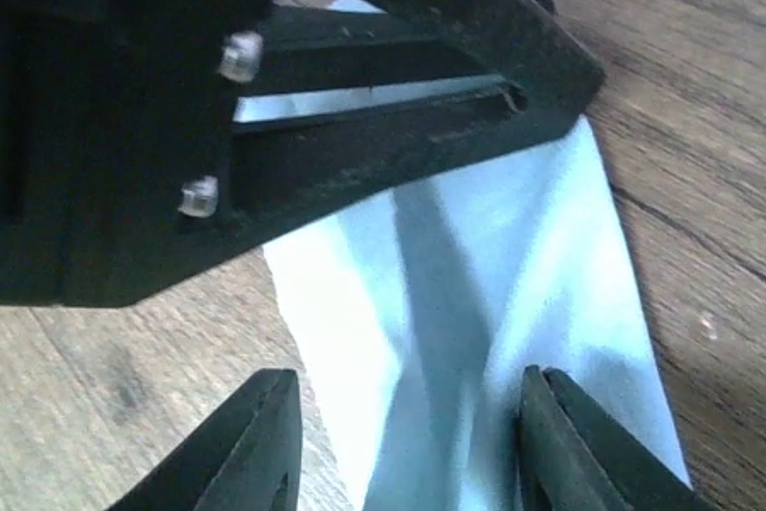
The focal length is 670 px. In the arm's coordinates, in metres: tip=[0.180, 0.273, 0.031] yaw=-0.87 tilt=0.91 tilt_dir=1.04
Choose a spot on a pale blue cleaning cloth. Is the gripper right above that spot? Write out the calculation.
Pale blue cleaning cloth: pixel (472, 275)
Spot straight below the gripper: (452, 415)
Error right in the image ≈ 0.004 m
Error up in the image ≈ 0.024 m
Image right, in the arm's axes = (cos(yaw), sin(yaw)) = (cos(-0.87), sin(-0.87)) = (0.645, -0.764)
Image up, in the arm's axes = (-sin(yaw), cos(yaw)) = (0.764, 0.645)
Move = error right * image right + error up * image up = 0.004 * (0.645, -0.764) + 0.024 * (0.764, 0.645) = (0.021, 0.012) m
New position = tip + move = (0.180, 0.273) + (0.021, 0.012) = (0.201, 0.285) m
Length of the move = sqrt(0.021^2 + 0.012^2) = 0.024 m
Lined up (within 0.02 m)? 0.024 >= 0.02, so no
